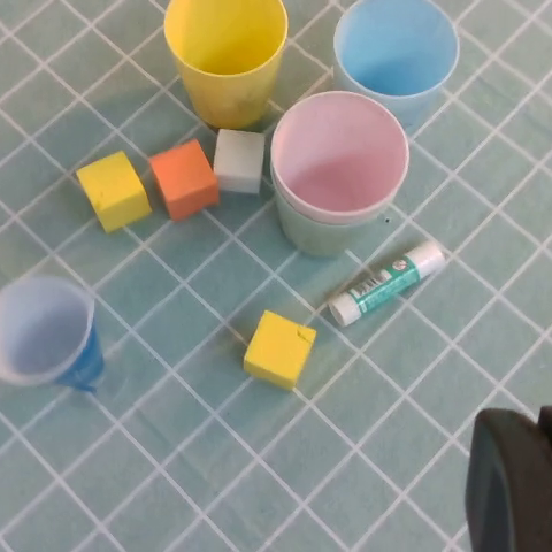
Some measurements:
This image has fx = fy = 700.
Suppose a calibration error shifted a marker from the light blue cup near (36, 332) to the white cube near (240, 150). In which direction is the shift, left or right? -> right
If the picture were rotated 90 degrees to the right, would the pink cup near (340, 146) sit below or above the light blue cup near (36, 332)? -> below
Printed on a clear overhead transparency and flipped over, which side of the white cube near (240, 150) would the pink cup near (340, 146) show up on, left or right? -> left
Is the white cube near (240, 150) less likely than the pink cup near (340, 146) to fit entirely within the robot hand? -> no
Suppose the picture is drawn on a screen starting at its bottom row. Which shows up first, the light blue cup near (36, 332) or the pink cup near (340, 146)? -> the light blue cup
